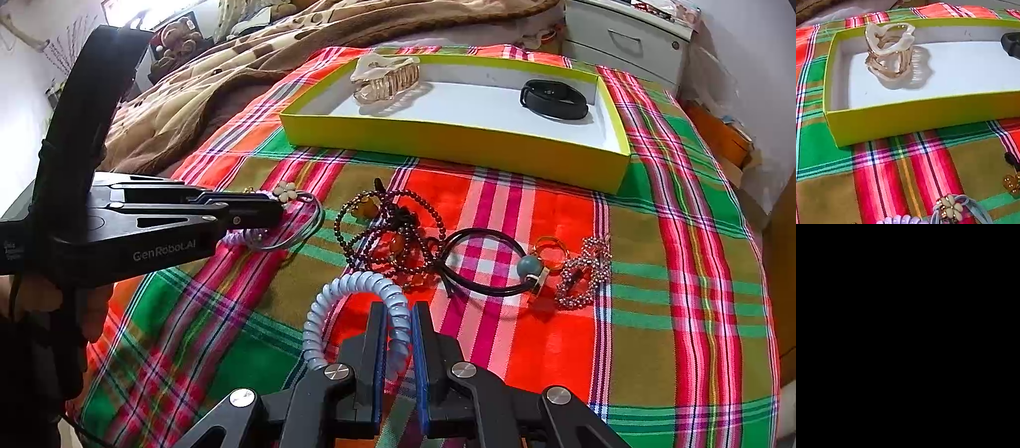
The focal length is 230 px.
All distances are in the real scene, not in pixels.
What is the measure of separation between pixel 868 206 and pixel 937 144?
0.066 metres

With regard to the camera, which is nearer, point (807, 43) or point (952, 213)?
point (952, 213)

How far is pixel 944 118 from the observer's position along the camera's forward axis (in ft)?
0.560

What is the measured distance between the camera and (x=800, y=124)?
0.628 ft

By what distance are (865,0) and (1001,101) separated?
54.4 cm

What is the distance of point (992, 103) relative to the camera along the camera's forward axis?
16.8cm

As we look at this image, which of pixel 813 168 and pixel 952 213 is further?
pixel 813 168

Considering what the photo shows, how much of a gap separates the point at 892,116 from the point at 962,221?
82 millimetres

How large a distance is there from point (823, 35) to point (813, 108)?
0.521ft

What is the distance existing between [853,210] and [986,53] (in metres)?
0.229

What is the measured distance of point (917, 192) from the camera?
0.141 meters

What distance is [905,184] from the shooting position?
14.5 centimetres

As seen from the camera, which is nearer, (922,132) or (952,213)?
(952,213)

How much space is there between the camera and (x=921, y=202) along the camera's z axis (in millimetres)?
136

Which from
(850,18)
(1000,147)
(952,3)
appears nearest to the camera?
(1000,147)

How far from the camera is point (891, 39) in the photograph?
24.1 centimetres

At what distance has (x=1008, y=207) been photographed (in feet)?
0.427

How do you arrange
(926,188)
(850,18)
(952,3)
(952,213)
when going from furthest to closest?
(952,3)
(850,18)
(926,188)
(952,213)

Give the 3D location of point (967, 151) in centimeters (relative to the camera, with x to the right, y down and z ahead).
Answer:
(4.2, 2.7, 16.1)

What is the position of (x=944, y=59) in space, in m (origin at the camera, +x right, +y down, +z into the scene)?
(0.038, -0.059, 0.253)

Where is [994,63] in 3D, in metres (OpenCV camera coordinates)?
(0.095, -0.058, 0.250)

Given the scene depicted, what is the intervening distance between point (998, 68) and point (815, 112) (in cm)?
19.1

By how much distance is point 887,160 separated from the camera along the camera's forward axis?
0.158m
